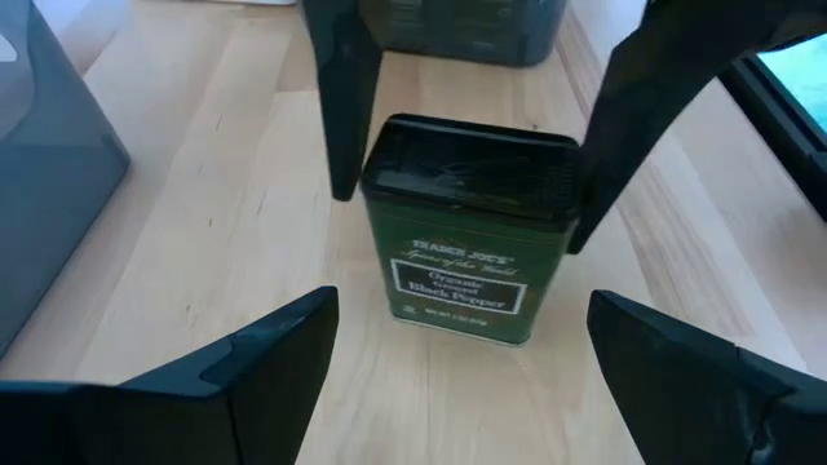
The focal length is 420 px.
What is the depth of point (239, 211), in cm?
21.0
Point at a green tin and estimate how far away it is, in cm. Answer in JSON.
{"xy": [469, 189], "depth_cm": 10.8}
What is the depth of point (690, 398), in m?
0.069
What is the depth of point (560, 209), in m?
0.104
